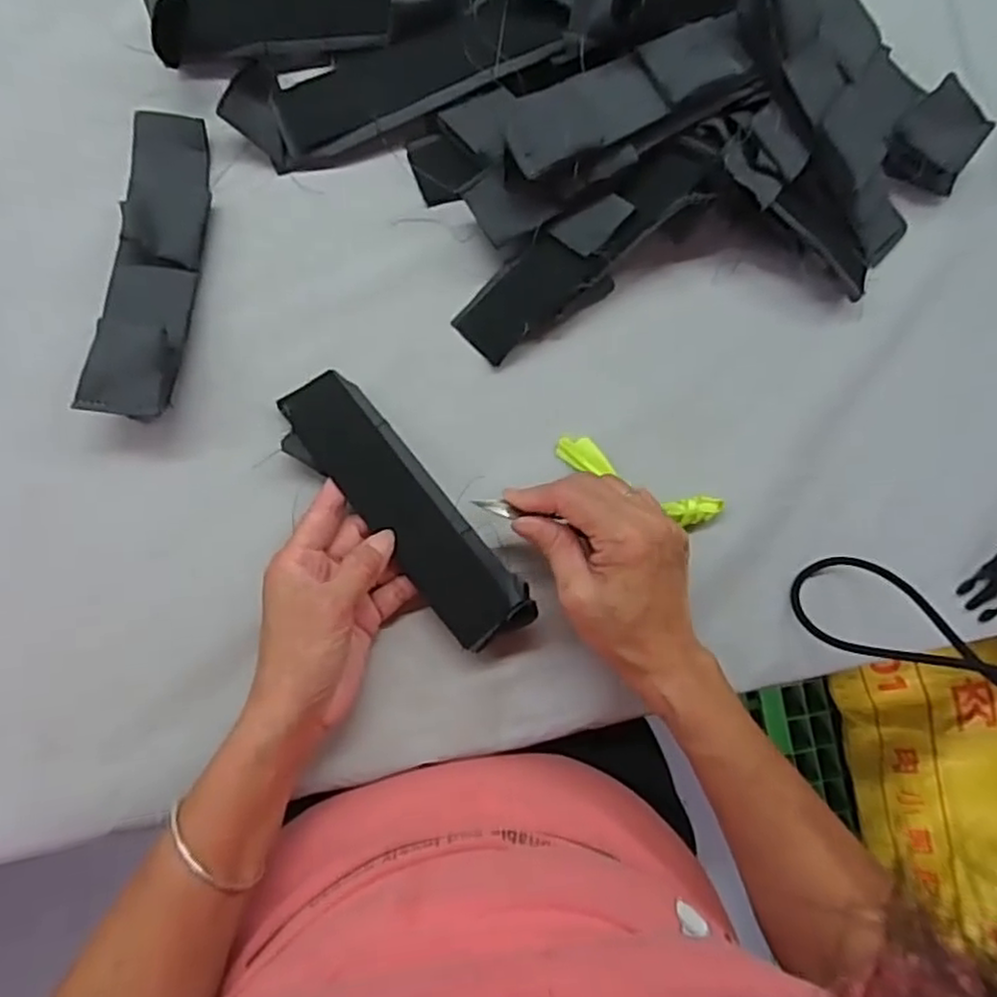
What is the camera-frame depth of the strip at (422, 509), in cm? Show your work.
Edges: (298, 387), (511, 632)
Physical size across the view ≈ 18.6 cm
Apparent size = √((511 − 298)² + (632 − 387)²) = 325 px
Focal length ≈ 690 px
Depth = focal length × physical size / apparent size = 690 × 18.6 / 325 = 39.5 cm
